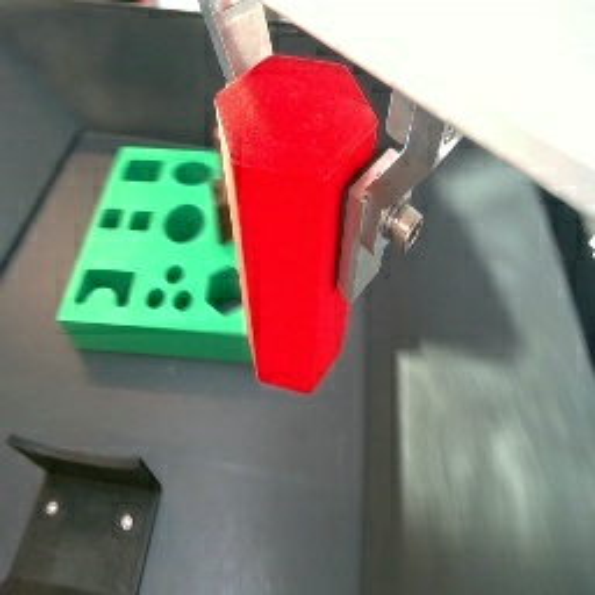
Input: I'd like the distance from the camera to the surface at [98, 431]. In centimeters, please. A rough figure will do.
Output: 40 centimeters.
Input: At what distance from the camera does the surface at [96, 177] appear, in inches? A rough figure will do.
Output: 22 inches.
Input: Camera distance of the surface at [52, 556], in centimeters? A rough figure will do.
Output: 34 centimeters.
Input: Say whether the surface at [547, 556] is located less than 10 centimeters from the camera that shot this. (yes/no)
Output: No.
